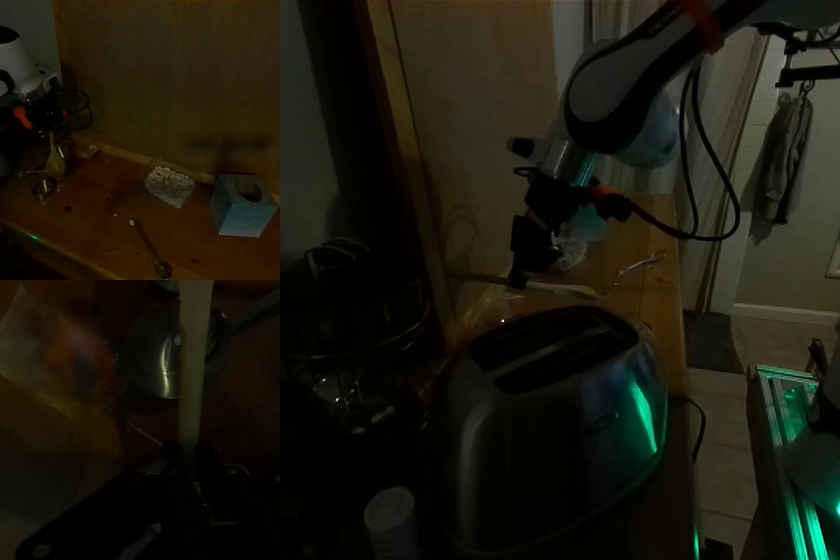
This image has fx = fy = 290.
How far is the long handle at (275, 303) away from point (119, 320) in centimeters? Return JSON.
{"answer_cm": 13.0}
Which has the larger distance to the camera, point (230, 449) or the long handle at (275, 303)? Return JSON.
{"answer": "point (230, 449)"}
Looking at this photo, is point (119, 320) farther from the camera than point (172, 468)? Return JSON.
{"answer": true}
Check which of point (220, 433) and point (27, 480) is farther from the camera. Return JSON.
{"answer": "point (220, 433)"}
